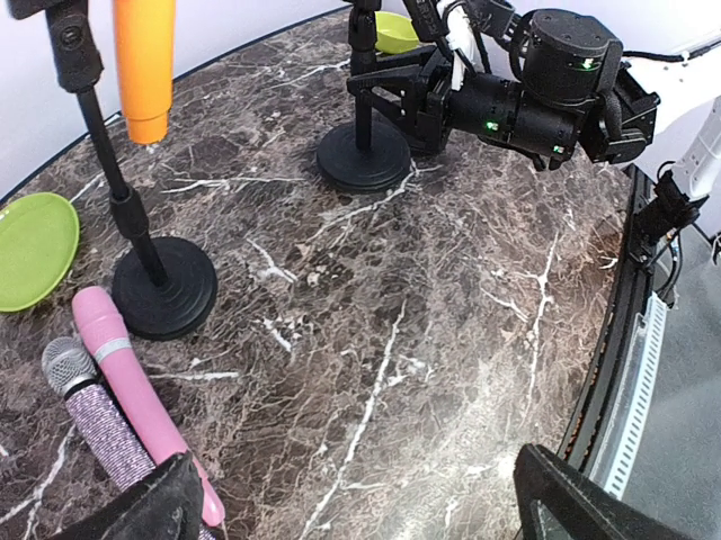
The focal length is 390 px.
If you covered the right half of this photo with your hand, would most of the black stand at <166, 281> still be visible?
yes

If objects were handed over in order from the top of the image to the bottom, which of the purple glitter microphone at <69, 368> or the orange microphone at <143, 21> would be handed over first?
the orange microphone

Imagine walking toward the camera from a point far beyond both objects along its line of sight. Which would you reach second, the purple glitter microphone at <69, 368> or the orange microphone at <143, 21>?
the orange microphone

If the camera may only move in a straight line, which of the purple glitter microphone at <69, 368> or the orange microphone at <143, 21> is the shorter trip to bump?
the orange microphone

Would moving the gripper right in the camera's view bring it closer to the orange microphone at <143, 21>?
no

